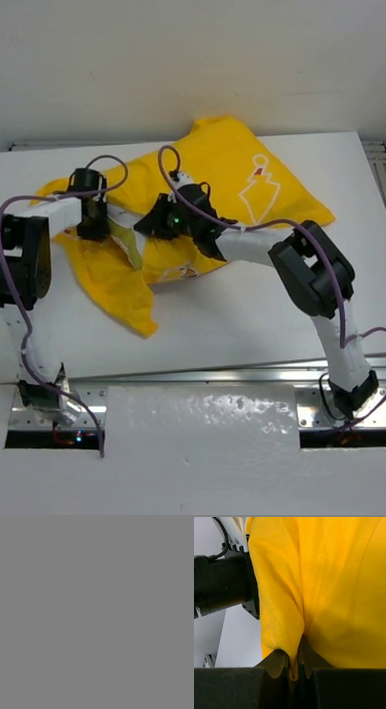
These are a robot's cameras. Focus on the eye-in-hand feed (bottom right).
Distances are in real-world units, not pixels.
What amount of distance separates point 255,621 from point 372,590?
298 mm

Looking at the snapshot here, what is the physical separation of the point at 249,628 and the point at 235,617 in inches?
3.60

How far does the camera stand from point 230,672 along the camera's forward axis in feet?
0.11

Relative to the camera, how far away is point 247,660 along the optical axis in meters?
0.40

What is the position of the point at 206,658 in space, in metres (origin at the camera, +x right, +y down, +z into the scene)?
(-0.311, 0.170, 0.638)

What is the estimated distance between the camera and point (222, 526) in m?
0.19

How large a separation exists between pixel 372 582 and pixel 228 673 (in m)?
0.12

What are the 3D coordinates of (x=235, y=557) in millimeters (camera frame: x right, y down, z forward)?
(-60, -62, 188)

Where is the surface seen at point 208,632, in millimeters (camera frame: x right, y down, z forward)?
(-305, 74, 640)

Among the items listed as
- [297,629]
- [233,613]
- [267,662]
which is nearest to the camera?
[267,662]

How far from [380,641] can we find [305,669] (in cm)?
8.3

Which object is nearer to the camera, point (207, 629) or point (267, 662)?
point (267, 662)

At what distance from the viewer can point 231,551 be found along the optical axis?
0.654 ft

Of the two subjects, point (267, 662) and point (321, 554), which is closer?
point (267, 662)

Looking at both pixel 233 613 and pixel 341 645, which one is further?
pixel 233 613

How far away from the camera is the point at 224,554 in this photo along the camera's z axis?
0.651 ft

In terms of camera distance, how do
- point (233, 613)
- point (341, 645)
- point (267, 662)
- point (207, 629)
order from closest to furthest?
point (267, 662) < point (341, 645) < point (233, 613) < point (207, 629)

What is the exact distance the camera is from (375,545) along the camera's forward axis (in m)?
0.12

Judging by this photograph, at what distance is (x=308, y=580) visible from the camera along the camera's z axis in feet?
0.45

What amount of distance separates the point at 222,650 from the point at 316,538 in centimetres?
49.3

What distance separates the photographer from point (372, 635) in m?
0.13

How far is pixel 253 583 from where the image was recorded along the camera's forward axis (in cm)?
18.3

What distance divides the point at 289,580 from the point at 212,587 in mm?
87
